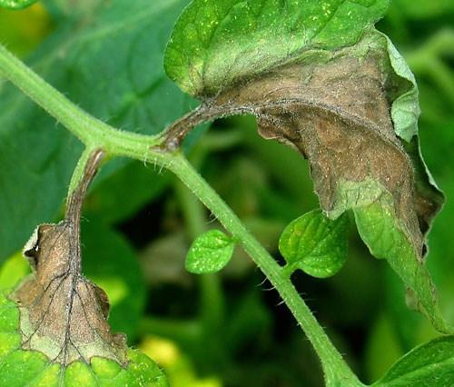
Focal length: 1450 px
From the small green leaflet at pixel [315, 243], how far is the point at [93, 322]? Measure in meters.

0.041 metres.

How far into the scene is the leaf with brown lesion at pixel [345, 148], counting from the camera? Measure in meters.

0.246 metres.

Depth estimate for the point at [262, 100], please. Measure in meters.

0.254 metres.

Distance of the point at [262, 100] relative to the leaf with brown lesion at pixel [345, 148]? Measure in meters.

0.018 metres.

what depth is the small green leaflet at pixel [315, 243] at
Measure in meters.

0.253 metres.

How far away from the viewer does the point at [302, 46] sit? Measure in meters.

0.252 metres.

